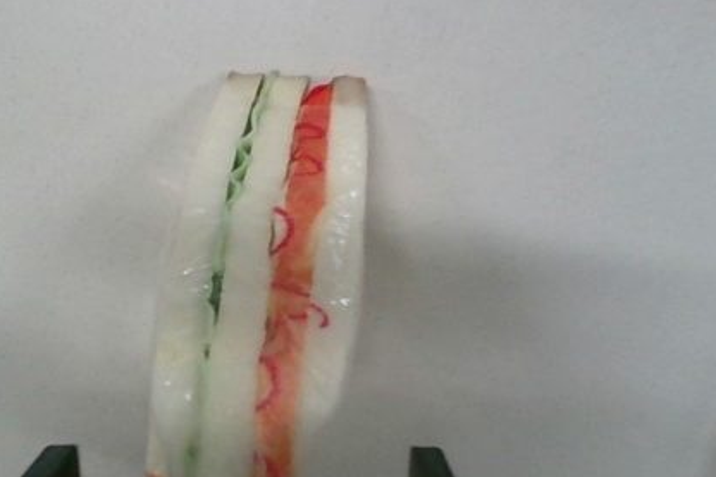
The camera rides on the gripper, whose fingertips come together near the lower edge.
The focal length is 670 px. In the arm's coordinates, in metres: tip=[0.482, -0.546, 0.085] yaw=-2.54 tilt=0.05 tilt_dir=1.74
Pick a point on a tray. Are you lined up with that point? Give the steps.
Tray: pixel (570, 174)
Going straight down, the gripper lands at: (249, 465)
Error right in the picture ≈ 0.103 m
Error up in the picture ≈ 0.063 m
Picture right, in the arm's axes = (cos(yaw), sin(yaw)) = (cos(-2.54), sin(-2.54)) = (-0.824, -0.566)
Picture up, in the arm's axes = (-sin(yaw), cos(yaw)) = (0.566, -0.824)
Move = error right * picture right + error up * picture up = 0.103 * (-0.824, -0.566) + 0.063 * (0.566, -0.824) = (-0.049, -0.110) m
Goal = tip + move = (0.482, -0.546) + (-0.049, -0.110) = (0.433, -0.656) m
Length of the move = sqrt((-0.049)^2 + (-0.110)^2) = 0.120 m
Lined up (within 0.02 m)? 0.120 >= 0.02, so no
